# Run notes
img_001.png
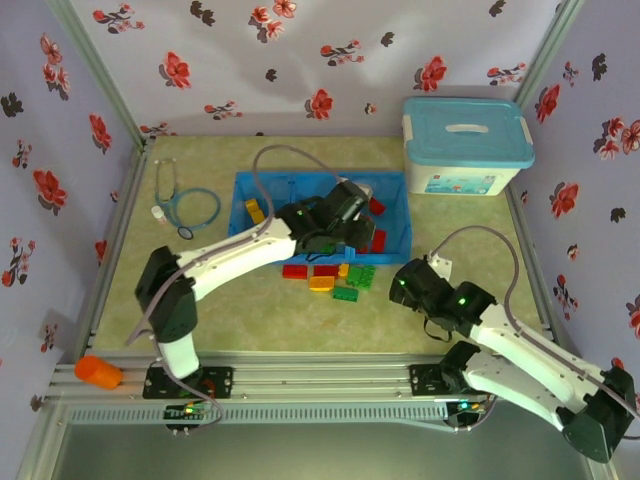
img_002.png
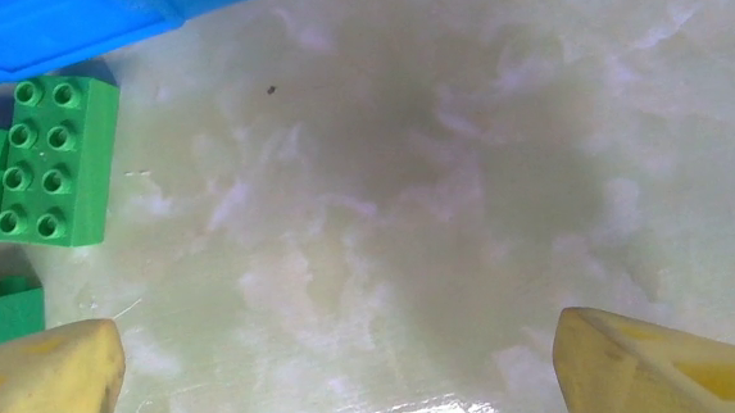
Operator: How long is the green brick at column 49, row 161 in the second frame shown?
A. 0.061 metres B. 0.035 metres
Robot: A.
